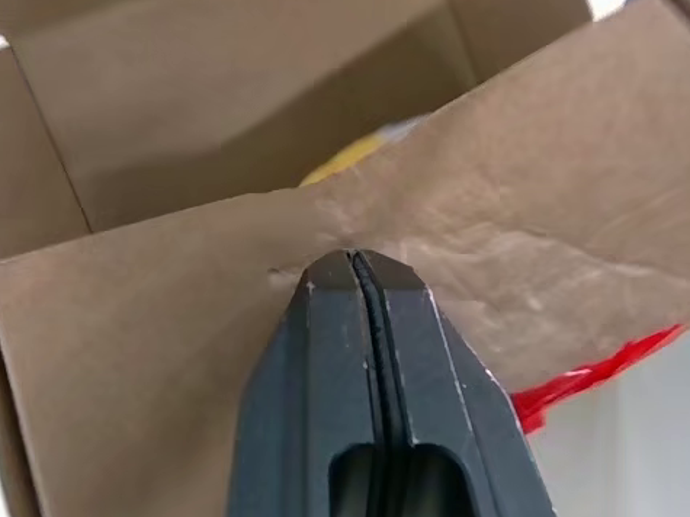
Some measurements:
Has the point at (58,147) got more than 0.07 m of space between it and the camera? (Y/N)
Y
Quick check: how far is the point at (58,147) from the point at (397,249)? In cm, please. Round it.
Looks like 11 cm.
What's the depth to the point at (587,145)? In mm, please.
Estimated at 120 mm.
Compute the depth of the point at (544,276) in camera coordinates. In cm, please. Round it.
The depth is 11 cm.
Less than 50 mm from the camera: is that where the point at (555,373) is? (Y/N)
N
